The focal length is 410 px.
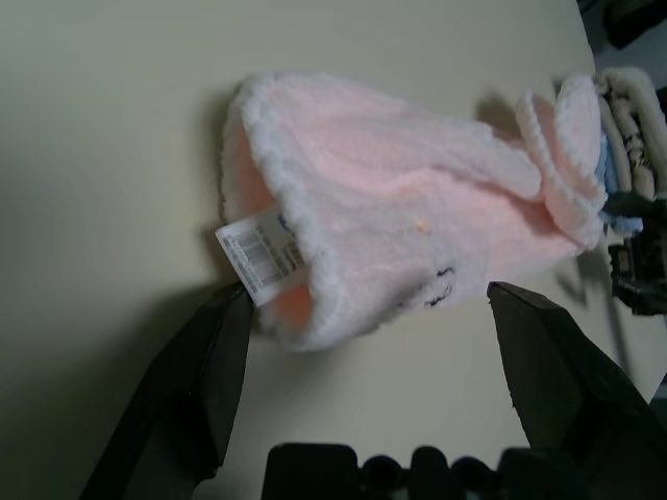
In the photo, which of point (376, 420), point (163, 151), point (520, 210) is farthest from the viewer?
point (520, 210)

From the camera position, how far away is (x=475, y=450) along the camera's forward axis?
0.219m

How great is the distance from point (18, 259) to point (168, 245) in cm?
3.8

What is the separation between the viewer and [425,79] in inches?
10.30

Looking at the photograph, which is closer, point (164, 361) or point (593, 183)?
point (164, 361)

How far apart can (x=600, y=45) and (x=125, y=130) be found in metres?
2.609

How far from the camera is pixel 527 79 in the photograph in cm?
42.2

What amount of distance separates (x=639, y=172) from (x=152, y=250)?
54.7 centimetres

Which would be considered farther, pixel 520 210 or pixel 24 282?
pixel 520 210

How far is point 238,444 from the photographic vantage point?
0.426 ft

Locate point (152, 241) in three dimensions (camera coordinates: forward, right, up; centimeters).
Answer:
(12.4, -5.4, 0.4)

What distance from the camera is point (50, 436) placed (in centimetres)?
9.9

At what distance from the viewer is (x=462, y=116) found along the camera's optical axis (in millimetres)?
287

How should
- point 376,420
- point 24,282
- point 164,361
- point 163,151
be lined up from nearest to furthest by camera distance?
point 164,361, point 24,282, point 163,151, point 376,420

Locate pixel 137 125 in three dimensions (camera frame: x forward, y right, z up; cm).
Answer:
(12.7, -6.1, 4.0)

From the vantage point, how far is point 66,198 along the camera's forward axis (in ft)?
0.361

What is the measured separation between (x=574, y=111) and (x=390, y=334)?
216mm

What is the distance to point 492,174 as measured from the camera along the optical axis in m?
0.203

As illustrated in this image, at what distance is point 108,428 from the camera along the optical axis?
0.108 metres

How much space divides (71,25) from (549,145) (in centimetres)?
26.1

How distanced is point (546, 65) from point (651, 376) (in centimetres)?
42.9

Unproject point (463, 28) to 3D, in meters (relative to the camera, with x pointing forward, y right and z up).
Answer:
(0.326, 0.105, 0.181)

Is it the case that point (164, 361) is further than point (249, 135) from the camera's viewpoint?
No
